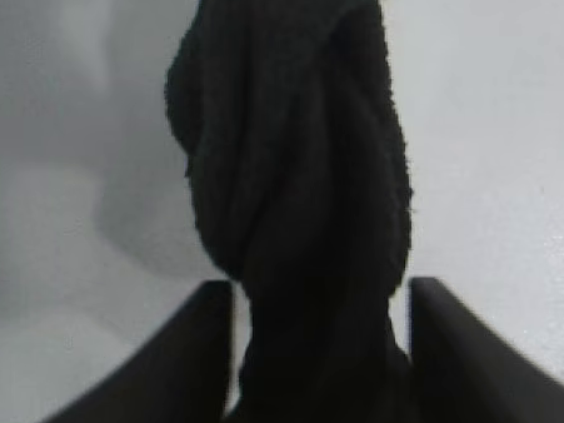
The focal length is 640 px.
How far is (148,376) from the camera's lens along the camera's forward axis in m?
0.088

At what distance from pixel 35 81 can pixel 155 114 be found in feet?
0.131

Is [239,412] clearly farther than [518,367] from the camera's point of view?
Yes

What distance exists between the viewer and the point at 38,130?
21.3 cm

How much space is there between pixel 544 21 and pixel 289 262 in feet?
0.478

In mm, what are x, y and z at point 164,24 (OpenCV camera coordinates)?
(-38, -61, 207)

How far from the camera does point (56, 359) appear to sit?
8.70 inches

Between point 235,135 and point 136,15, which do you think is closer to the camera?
point 235,135

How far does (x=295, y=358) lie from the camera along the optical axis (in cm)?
11.0

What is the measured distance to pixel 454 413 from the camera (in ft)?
0.305

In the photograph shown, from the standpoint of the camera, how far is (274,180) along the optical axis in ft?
0.333

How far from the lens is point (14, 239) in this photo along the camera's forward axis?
216 millimetres

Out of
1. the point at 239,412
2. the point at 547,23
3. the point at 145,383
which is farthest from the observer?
the point at 547,23

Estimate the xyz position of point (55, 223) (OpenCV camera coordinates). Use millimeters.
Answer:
(-74, 4, 216)

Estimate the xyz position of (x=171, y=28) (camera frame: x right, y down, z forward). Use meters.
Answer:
(-0.036, -0.060, 0.207)

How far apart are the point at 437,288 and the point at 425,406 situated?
1.9cm

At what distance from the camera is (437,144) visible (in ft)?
0.681

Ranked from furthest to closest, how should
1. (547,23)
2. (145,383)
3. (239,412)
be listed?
(547,23) → (239,412) → (145,383)

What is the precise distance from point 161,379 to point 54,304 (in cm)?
14.4

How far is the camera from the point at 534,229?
0.210m

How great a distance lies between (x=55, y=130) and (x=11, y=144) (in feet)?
0.049

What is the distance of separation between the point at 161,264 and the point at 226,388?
0.107m
